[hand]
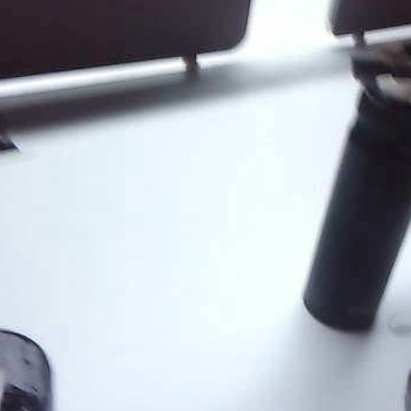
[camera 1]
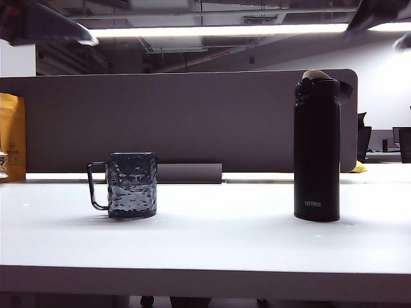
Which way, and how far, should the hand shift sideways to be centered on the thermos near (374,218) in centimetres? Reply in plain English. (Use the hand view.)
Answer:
Roughly 9.8 centimeters right.
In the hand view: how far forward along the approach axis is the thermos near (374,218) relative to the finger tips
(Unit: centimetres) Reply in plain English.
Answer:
Roughly 25.6 centimeters ahead of the tips.
